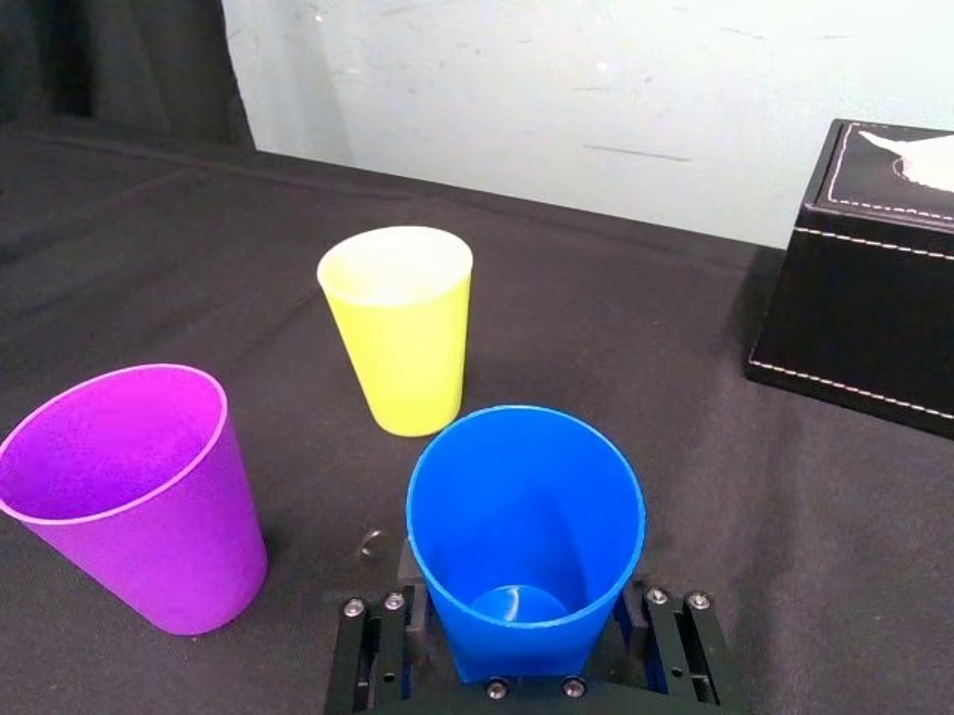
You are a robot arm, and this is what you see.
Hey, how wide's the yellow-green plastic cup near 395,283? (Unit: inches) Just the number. 2.0
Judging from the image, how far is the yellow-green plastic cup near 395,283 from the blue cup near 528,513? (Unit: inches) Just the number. 5.4
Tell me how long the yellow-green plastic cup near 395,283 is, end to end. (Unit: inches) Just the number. 3.7
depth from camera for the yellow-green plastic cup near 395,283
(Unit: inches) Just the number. 10.8
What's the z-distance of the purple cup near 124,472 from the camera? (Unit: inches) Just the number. 8.2
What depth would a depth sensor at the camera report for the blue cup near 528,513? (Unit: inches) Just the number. 7.2
